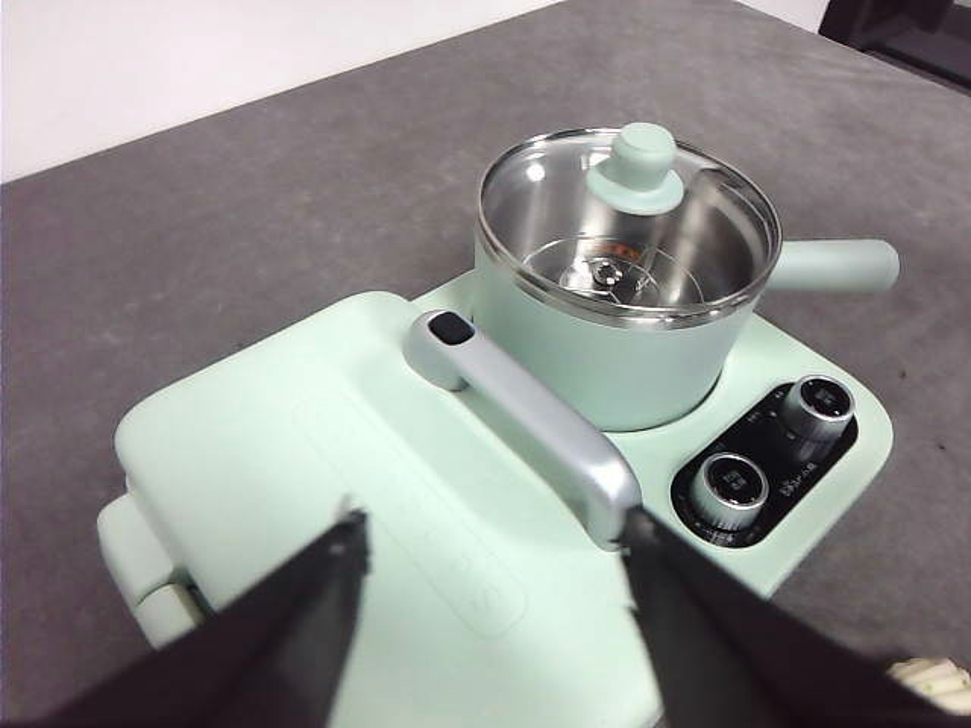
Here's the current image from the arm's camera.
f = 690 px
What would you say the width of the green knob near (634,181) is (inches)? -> 1.7 inches
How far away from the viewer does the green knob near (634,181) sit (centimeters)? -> 33.5 centimeters
